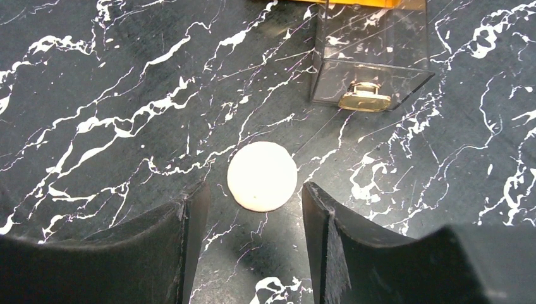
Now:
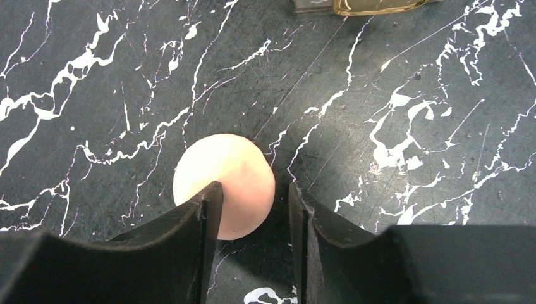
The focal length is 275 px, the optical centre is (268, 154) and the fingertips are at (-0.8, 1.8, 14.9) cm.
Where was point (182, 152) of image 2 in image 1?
[225, 173]
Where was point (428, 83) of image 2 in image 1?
[384, 153]
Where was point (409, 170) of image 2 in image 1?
[372, 202]
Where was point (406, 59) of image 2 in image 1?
[372, 137]
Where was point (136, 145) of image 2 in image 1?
[191, 164]
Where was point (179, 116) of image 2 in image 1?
[227, 149]
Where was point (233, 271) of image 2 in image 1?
[250, 263]
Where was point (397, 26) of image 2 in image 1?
[368, 119]
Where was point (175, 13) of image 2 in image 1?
[235, 87]
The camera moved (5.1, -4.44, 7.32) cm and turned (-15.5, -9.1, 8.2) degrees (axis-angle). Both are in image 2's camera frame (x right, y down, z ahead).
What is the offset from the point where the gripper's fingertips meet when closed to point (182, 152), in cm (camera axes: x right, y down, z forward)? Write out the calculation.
Same point in image 1: (225, 173)
Lens distortion: small
Without the rotation = (225, 173) rotated by (15.5, 9.1, -8.2) degrees = (267, 101)
Parallax in x = 267 − 182 = 85 px
Pixels from centre = 267 − 268 = -1 px
Depth = (focal length × move right − pixels from centre × move ahead) / parallax = (275 × 5.1 − (-1) × 7.32) / 85 = (1402.5 − (-7.32)) / 85 = 1409.82 / 85 = 16.6 cm
Right of the camera = (x − centre x) × depth / focal length = (182 − 268) × 16.6 / 275 = -5.2 cm
Down from the camera = (y − centre y) × depth / focal length = (152 − 154) × 16.6 / 275 = -0.1 cm
Offset = (right, down, depth) − fingertips = (-5.2, -0.1, 16.6) − (-0.8, 1.8, 14.9) = (-4.4, -1.9, 1.7) cm
Between the fingers? no
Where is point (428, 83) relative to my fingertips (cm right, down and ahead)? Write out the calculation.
Same point in image 1: (384, 153)
Lens distortion: small
Without the rotation = (384, 153) rotated by (15.5, 9.1, -8.2) degrees = (440, 50)
Parallax in y = 50 − 83 = -33 px
Pixels from centre = 50 − 154 = -104 px
Depth = (focal length × move down − pixels from centre × move ahead) / parallax = (275 × (-4.44) − (-104) × 7.32) / (-33) = (-1221 − (-761.28)) / (-33) = -459.72 / (-33) = 13.9 cm
Right of the camera = (x − centre x) × depth / focal length = (428 − 268) × 13.9 / 275 = 8.1 cm
Down from the camera = (y − centre y) × depth / focal length = (83 − 154) × 13.9 / 275 = -3.6 cm
Offset = (right, down, depth) − fingertips = (8.1, -3.6, 13.9) − (-0.8, 1.8, 14.9) = (8.9, -5.4, -1.0) cm
Between the fingers? no
